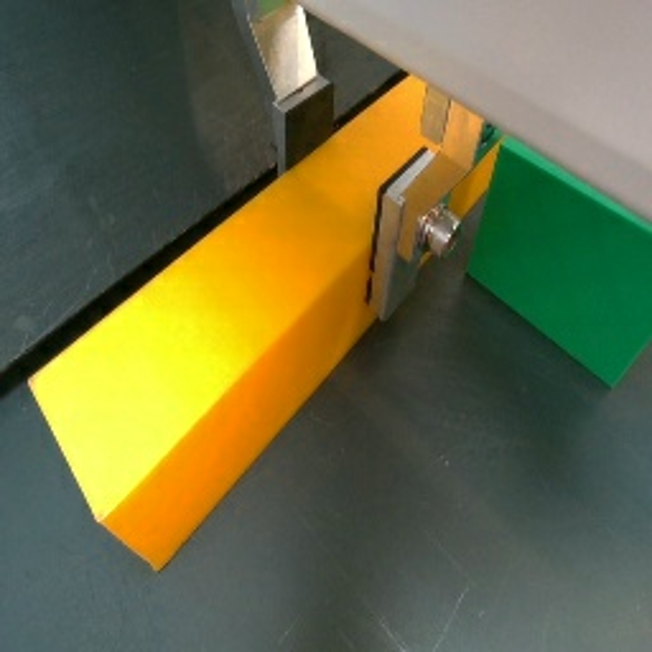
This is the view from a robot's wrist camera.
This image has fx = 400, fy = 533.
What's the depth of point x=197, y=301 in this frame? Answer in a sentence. From the viewpoint of this photo, point x=197, y=301 is 10.8 centimetres away.
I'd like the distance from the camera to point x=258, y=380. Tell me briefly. The image puts point x=258, y=380 at a depth of 10.6 centimetres.
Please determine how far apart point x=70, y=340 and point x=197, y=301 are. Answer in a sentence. Measured in 3D, the distance from point x=70, y=340 to point x=197, y=301 is 7.5 centimetres.
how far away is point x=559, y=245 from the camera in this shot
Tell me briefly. The distance between the lens and point x=559, y=245 is 12.8 centimetres.
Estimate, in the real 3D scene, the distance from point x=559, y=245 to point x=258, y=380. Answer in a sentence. The vector from point x=559, y=245 to point x=258, y=380 has a length of 10.1 centimetres.
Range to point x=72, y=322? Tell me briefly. The distance between the lens and point x=72, y=322 is 15.2 centimetres.
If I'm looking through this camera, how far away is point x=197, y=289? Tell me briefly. The camera sees point x=197, y=289 at a depth of 11.0 centimetres.
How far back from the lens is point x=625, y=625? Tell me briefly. Looking through the camera, point x=625, y=625 is about 10.3 centimetres away.
